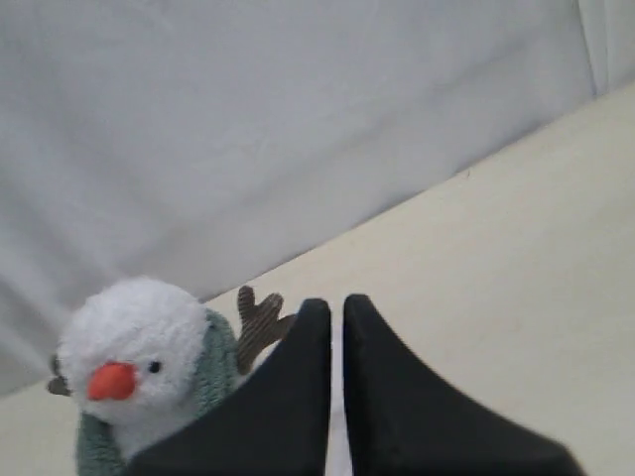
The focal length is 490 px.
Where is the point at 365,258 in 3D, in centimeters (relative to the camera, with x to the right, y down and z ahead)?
(6.3, 5.2, 63.3)

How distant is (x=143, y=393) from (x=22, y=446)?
0.426 meters

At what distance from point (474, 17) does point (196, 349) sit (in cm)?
52.6

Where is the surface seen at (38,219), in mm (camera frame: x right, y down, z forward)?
(-395, 2, 700)

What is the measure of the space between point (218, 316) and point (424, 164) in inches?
16.24

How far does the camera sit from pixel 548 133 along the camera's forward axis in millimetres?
671

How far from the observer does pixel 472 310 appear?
1.482ft

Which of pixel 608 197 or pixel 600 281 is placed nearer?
pixel 600 281

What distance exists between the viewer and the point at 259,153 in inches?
26.84

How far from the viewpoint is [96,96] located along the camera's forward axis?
637 millimetres

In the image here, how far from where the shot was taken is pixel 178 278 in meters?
0.755

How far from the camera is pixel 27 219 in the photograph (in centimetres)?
69.9

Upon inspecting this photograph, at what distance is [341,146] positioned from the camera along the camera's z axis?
2.247ft

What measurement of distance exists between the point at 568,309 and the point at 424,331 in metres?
0.123

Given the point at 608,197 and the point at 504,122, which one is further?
the point at 504,122

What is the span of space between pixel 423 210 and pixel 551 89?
24.0 cm

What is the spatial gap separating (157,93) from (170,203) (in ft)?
0.509

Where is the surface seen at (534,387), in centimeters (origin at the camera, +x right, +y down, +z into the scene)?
(15.7, 12.2, 35.6)

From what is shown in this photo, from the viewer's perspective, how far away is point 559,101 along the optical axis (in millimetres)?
679

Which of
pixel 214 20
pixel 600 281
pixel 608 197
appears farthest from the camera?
pixel 214 20

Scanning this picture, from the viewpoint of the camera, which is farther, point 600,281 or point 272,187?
point 272,187

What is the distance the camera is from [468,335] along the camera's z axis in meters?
0.429

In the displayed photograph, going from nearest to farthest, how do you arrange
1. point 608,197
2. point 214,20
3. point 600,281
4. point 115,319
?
point 115,319
point 600,281
point 608,197
point 214,20
